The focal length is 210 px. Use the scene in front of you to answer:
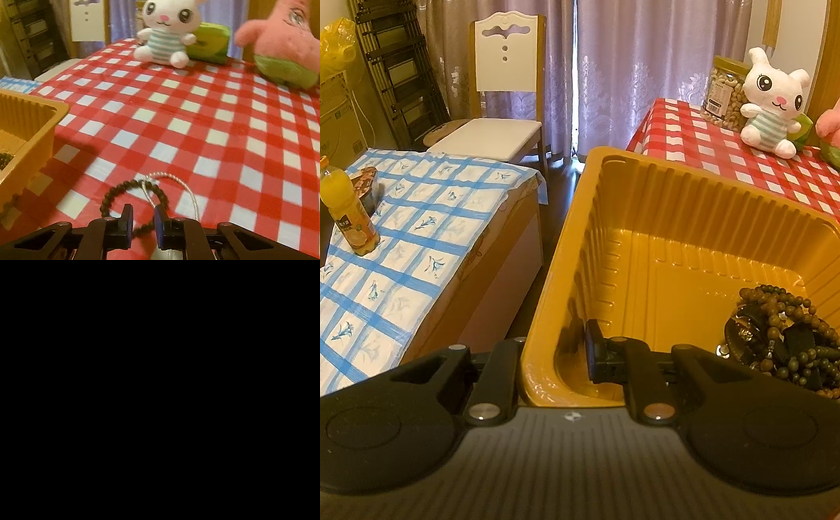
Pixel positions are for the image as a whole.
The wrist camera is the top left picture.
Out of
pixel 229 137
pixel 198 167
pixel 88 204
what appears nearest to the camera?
pixel 88 204

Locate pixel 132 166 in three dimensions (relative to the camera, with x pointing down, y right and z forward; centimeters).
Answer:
(4.1, -3.2, 23.5)

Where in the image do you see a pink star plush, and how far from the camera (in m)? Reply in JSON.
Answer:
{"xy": [290, 37], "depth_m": 0.324}

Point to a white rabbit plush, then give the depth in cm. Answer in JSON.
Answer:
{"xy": [169, 25], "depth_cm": 38.2}

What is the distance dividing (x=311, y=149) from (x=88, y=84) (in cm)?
39.9

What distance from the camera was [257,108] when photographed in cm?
33.0

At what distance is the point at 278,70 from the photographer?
1.222ft

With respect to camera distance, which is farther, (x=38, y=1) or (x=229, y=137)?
(x=38, y=1)

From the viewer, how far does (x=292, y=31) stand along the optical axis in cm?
32.3

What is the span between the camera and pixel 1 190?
148 millimetres

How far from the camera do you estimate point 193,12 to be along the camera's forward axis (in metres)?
0.366

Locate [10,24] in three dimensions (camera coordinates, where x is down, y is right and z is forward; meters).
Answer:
(-0.997, -1.272, 1.347)

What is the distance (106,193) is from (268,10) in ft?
1.698

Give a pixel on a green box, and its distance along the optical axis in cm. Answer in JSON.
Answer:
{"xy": [209, 42], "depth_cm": 43.8}

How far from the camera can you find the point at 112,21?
146.5 centimetres

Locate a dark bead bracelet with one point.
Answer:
(132, 195)

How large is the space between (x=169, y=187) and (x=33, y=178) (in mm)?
160

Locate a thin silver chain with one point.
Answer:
(180, 187)

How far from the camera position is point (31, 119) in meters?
0.239

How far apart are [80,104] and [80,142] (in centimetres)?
9.6

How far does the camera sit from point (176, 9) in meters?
0.363

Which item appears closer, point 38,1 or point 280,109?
point 280,109
